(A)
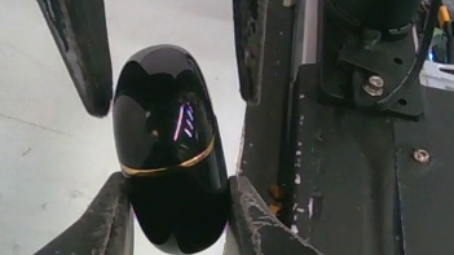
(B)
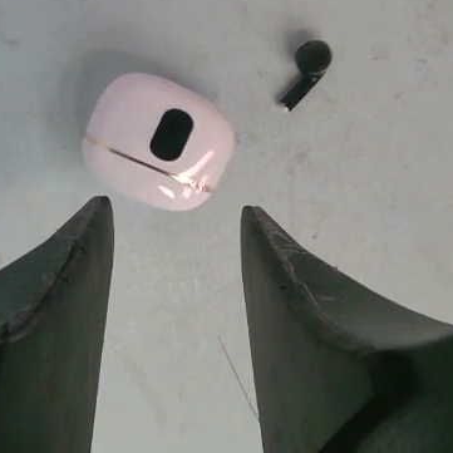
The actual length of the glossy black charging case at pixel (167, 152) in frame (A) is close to 5.1 cm.
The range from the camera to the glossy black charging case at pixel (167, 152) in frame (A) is 11.6 cm.
